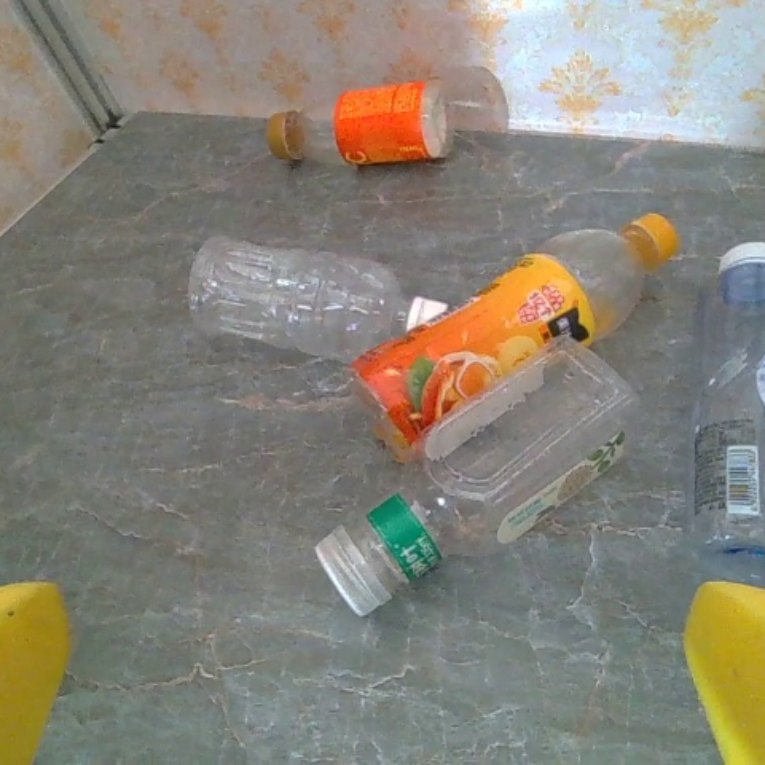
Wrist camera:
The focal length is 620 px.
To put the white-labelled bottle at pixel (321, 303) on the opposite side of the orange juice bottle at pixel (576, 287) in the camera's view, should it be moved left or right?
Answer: Right
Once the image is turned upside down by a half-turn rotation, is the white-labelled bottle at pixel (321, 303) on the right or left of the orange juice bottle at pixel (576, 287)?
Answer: Right
